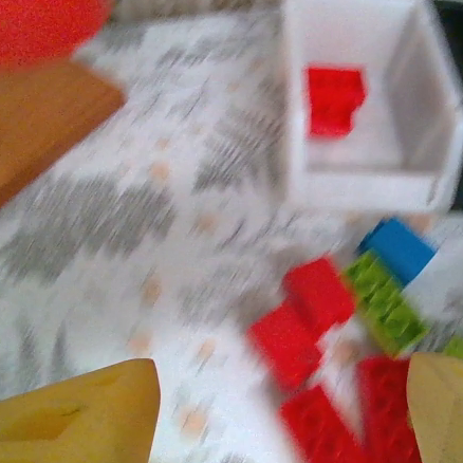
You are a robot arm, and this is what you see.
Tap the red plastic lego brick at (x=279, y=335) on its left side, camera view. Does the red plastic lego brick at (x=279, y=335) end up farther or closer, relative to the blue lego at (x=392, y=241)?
closer
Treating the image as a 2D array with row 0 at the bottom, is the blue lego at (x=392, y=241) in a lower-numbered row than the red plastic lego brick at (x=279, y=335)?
no
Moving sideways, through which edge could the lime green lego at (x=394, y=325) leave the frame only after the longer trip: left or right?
left
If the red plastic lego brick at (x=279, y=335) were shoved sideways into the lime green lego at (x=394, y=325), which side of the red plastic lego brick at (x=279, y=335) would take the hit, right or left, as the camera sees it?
right
